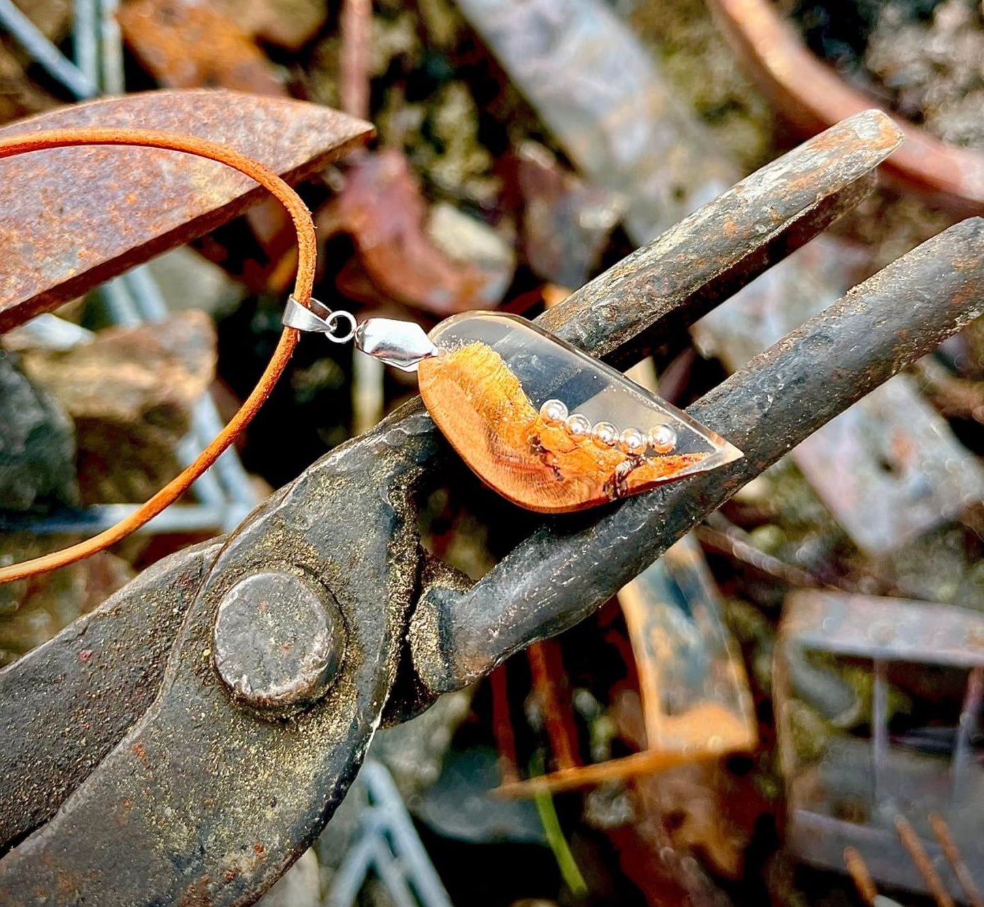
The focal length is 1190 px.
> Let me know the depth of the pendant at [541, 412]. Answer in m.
0.141 m
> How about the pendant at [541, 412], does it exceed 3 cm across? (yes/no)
No
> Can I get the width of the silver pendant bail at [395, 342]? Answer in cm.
0.6 cm
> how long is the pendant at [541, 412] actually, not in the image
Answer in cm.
5.3 cm
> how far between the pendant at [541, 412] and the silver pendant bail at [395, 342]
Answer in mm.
22 mm
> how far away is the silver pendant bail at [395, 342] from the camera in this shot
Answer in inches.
5.9 in
